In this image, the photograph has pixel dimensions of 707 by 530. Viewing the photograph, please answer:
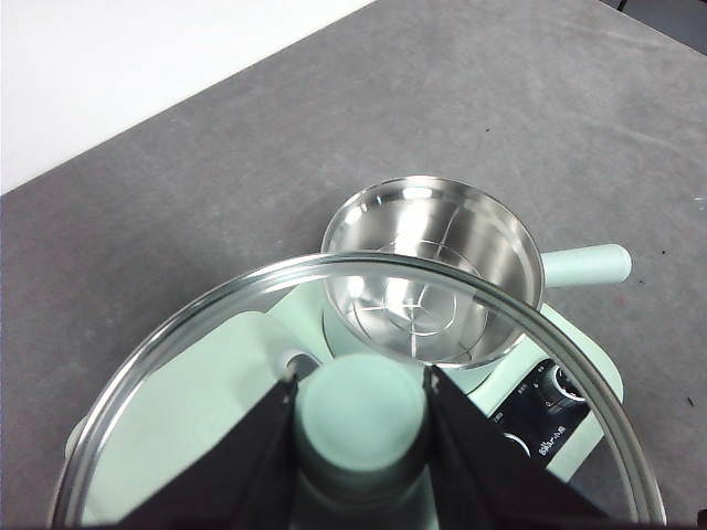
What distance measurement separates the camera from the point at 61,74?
0.501 m

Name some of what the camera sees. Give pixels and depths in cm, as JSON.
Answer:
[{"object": "mint-green steamer pot", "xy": [436, 271], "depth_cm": 18.0}]

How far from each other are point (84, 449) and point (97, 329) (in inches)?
14.11

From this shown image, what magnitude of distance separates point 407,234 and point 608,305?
243 millimetres

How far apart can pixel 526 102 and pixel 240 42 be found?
0.375 m

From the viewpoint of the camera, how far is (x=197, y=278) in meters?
0.491

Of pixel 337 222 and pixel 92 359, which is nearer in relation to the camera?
pixel 337 222

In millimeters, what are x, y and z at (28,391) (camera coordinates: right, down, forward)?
(-282, 106, 425)

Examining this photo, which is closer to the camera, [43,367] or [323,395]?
[323,395]

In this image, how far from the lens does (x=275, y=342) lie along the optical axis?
0.368 metres

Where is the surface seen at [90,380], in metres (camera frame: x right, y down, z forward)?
(-0.233, 0.099, 0.432)

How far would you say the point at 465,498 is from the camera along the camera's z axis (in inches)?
3.42

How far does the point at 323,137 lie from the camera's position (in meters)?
0.603

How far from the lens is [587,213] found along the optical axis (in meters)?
0.567

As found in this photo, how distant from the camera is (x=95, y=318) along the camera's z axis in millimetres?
463

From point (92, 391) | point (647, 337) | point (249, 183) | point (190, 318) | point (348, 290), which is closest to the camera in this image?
point (190, 318)

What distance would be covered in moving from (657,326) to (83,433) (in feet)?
1.675

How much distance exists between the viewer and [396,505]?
0.110 meters
